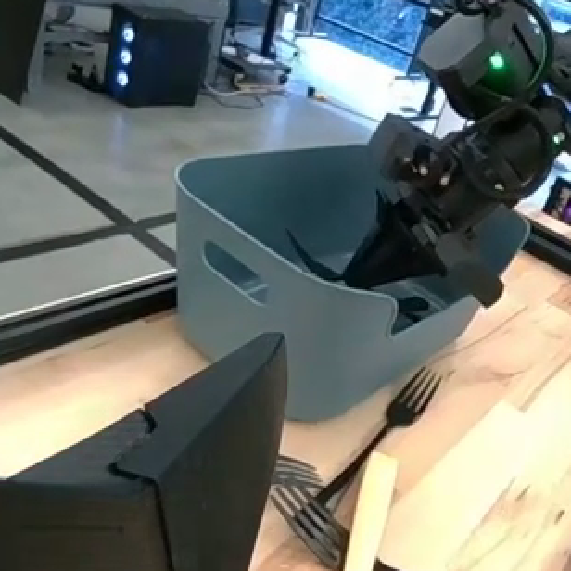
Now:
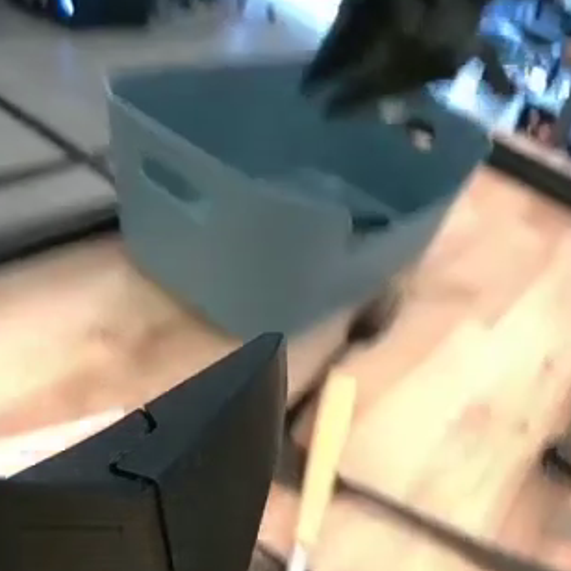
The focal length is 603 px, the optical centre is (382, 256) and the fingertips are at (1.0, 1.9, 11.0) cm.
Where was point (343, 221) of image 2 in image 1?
[391, 311]
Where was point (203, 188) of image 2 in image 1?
[259, 273]
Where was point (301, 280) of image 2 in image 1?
[346, 364]
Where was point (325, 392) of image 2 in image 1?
[365, 469]
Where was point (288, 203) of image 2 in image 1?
[341, 293]
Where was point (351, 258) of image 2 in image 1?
[394, 343]
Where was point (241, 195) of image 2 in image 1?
[296, 282]
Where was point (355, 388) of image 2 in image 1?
[394, 468]
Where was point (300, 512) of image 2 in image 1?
out of view
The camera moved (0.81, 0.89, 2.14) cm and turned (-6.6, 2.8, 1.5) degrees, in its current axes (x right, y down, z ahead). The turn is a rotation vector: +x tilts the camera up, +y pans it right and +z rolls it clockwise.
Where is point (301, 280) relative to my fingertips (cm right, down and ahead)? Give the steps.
Same point in image 1: (346, 364)
Lens distortion: small
Corrected for the turn = (346, 364) rotated by (6.6, -2.8, -1.5) degrees = (319, 295)
Disparity in x = 319 − 301 = 18 px
Pixels from centre = 319 − 382 = -63 px
Depth = (focal length × move right − pixels from centre × move ahead) / disparity = (603 × 0.81 − (-63) × 2.14) / 18 = (488.43 − (-134.82)) / 18 = 623.25 / 18 = 34.6 cm
Right of the camera = (x − centre x) × depth / focal length = (301 − 382) × 34.6 / 603 = -4.6 cm
Down from the camera = (y − centre y) × depth / focal length = (280 − 256) × 34.6 / 603 = 1.4 cm
From the fingertips = (right, down, depth) − fingertips = (-4.6, 1.4, 34.6) − (1.0, 1.9, 11.0) = (-5.6, -0.5, 23.6) cm
Would the fingertips close on that exact spot? no
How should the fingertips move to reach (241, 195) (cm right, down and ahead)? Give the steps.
Same point in image 1: (296, 282)
Lens distortion: small
Corrected for the turn = (296, 282) rotated by (6.6, -2.8, -1.5) degrees = (265, 215)
Disparity in x = 265 − 241 = 24 px
Pixels from centre = 265 − 382 = -117 px
Depth = (focal length × move right − pixels from centre × move ahead) / disparity = (603 × 0.81 − (-117) × 2.14) / 24 = (488.43 − (-250.38)) / 24 = 738.81 / 24 = 30.8 cm
Right of the camera = (x − centre x) × depth / focal length = (241 − 382) × 30.8 / 603 = -7.2 cm
Down from the camera = (y − centre y) × depth / focal length = (195 − 256) × 30.8 / 603 = -3.1 cm
From the fingertips = (right, down, depth) − fingertips = (-7.2, -3.1, 30.8) − (1.0, 1.9, 11.0) = (-8.2, -5.0, 19.8) cm
Would the fingertips close on that exact spot? no
